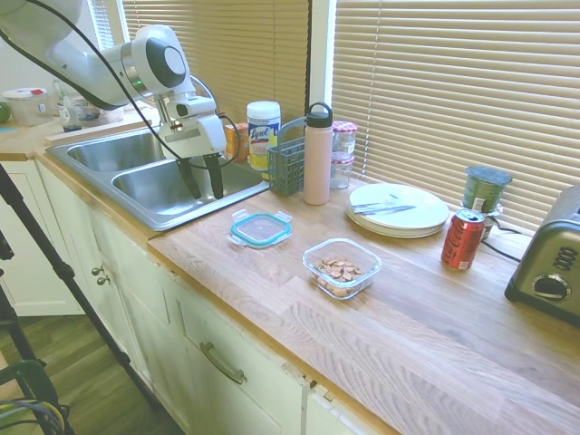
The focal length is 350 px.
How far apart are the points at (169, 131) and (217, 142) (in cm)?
15.3
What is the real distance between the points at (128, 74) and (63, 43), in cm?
9.7
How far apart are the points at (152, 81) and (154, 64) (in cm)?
2.7
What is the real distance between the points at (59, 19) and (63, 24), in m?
0.010
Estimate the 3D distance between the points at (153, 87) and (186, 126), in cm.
11.3
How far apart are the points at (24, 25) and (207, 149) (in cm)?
34.3
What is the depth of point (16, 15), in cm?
38.9
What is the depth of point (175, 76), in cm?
63.3
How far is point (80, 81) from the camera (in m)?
0.588
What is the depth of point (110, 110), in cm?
67.2
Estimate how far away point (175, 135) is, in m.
0.775
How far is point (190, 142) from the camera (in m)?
0.740
